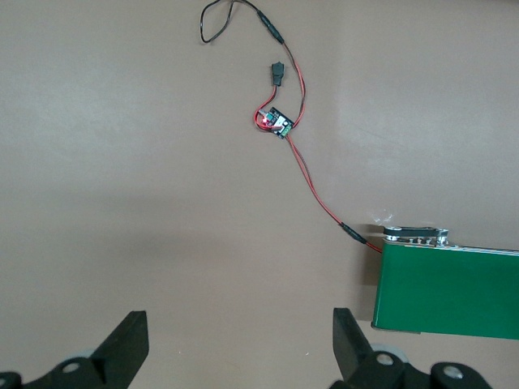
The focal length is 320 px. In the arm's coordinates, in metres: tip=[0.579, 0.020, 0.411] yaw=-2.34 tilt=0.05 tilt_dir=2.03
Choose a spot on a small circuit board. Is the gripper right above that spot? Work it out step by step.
Small circuit board: pixel (281, 125)
Going straight down, the gripper lands at: (260, 201)
Offset right in the picture ≈ 0.041 m
Offset up in the picture ≈ 0.137 m
Picture right, in the arm's axes = (cos(yaw), sin(yaw)) = (cos(-2.34), sin(-2.34)) = (-0.696, -0.718)
Picture up, in the arm's axes = (-sin(yaw), cos(yaw)) = (0.718, -0.696)
Move = offset right * picture right + offset up * picture up = 0.041 * (-0.696, -0.718) + 0.137 * (0.718, -0.696) = (0.070, -0.125) m
New position = tip + move = (0.579, 0.020) + (0.070, -0.125) = (0.649, -0.105) m
Distance to move = sqrt(0.070^2 + (-0.125)^2) = 0.143 m
Lined up (within 0.02 m)? 0.143 >= 0.02, so no
